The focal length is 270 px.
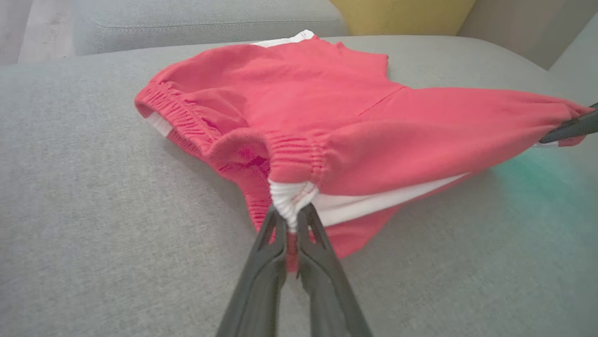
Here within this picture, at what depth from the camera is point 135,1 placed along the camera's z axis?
45.8 cm

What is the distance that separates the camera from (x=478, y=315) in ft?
0.562

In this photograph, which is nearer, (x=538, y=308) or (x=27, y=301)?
(x=27, y=301)

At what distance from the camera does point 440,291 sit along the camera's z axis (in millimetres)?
174

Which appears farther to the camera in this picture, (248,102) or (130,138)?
(248,102)

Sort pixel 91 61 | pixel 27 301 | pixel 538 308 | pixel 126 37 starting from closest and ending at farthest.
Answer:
pixel 27 301 → pixel 538 308 → pixel 91 61 → pixel 126 37

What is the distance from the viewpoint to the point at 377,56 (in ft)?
1.167

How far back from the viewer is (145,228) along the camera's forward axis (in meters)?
0.160

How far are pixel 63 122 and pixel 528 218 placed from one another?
1.318 feet

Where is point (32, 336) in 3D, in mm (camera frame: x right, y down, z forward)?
(-129, 81, 115)

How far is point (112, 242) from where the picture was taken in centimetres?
15.1

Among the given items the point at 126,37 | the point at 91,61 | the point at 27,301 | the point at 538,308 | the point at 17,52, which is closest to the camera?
the point at 27,301

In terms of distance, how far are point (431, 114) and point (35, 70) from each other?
0.385m

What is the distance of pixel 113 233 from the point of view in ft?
0.506

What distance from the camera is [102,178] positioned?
178 mm

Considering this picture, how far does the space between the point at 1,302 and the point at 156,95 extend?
0.145m

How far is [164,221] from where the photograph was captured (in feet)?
0.543

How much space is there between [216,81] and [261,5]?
1.284 feet

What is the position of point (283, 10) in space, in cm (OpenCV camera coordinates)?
(-3.3, -32.3, 56.7)

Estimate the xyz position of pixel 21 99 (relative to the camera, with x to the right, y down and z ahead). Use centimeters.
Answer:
(-24.4, -6.2, 22.3)

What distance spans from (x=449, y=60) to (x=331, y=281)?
0.473 metres

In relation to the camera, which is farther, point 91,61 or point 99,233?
point 91,61

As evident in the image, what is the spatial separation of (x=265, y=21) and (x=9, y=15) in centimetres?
129.7
